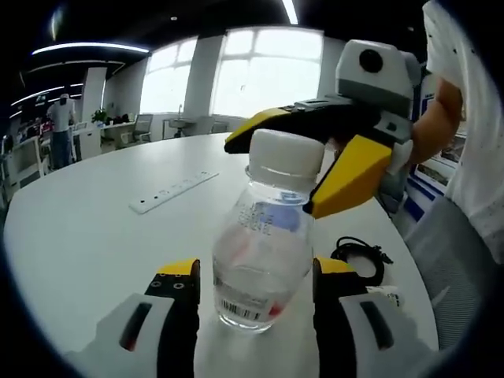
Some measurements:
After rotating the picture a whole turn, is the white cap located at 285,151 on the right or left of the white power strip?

Right

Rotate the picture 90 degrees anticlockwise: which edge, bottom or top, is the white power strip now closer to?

Bottom

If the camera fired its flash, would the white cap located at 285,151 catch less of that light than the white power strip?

No

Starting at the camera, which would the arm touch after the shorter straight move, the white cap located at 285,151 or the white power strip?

The white cap

